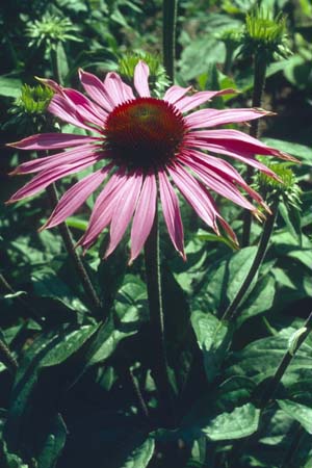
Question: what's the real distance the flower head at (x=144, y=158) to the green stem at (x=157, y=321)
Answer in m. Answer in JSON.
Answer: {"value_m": 0.071}

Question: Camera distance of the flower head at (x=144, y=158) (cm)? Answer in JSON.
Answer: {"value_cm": 38.5}

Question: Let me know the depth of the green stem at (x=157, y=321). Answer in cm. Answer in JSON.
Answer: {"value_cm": 41.0}

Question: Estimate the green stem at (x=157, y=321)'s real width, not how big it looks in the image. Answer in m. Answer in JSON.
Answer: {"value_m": 0.005}

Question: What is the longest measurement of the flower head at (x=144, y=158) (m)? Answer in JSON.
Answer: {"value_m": 0.109}

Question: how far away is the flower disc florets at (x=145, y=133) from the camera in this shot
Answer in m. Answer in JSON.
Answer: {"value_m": 0.386}

